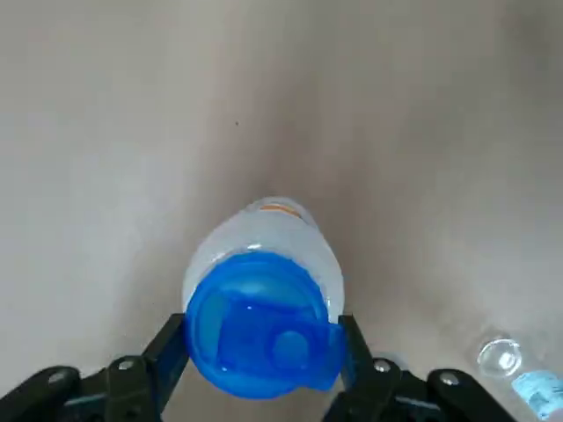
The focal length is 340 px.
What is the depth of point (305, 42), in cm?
37.4
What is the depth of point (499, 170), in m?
0.394
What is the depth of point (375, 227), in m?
0.408
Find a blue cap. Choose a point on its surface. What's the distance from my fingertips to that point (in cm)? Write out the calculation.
Where the fingertips would meet: pixel (264, 326), depth ~ 15.6 cm
Blue cap: pixel (262, 340), depth ~ 13.6 cm
Forward = object depth - fingertip depth = 13.6 - 15.6 = -2.0 cm
Right of the fingertips ~ 0.0 cm
Down from the fingertips ~ -0.1 cm
Total distance = sqrt(forward**2 + right**2 + down**2) = sqrt((-2.0)**2 + 0.0**2 + (-0.1)**2) = 2.0 cm
